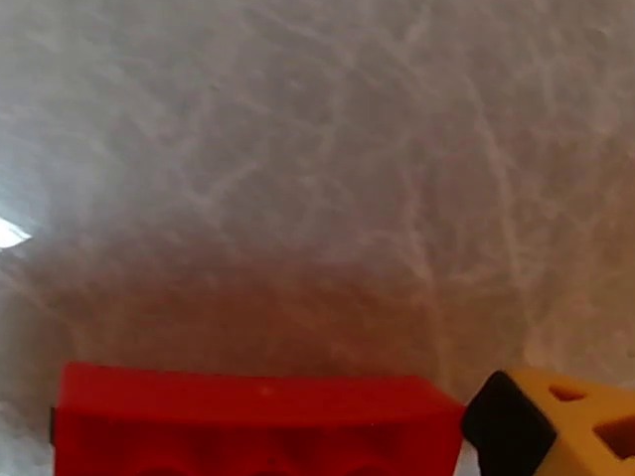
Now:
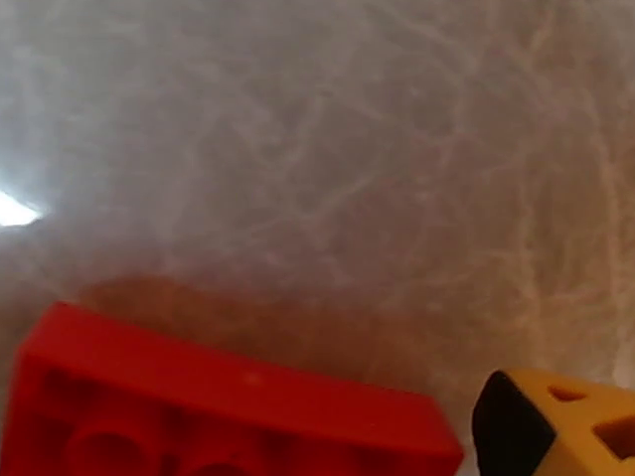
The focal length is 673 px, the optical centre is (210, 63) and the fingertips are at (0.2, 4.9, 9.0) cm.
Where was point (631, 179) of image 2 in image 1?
[523, 163]
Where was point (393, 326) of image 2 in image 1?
[288, 301]
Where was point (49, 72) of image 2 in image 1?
out of view
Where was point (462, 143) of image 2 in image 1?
[343, 130]
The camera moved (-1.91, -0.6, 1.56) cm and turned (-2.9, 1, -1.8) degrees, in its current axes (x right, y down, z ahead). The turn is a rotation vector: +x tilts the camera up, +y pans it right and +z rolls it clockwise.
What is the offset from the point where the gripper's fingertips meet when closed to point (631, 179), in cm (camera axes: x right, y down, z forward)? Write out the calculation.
Same point in image 1: (523, 163)
Lens distortion: too large to triangulate
Depth ≈ 9.9 cm
Right of the camera ≈ 7.4 cm
Down from the camera ≈ 2.0 cm
Offset = (right, down, depth) − fingertips = (7.4, 2.0, 9.9) − (0.2, 4.9, 9.0) = (7.2, -2.9, 0.9) cm
Between the fingers? no
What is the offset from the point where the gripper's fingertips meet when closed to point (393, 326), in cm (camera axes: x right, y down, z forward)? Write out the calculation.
Same point in image 1: (288, 301)
Lens distortion: too large to triangulate
Depth ≈ 10.0 cm
Right of the camera ≈ 3.0 cm
Down from the camera ≈ 4.3 cm
Offset = (right, down, depth) − fingertips = (3.0, 4.3, 10.0) − (0.2, 4.9, 9.0) = (2.8, -0.6, 1.0) cm
Between the fingers? maybe
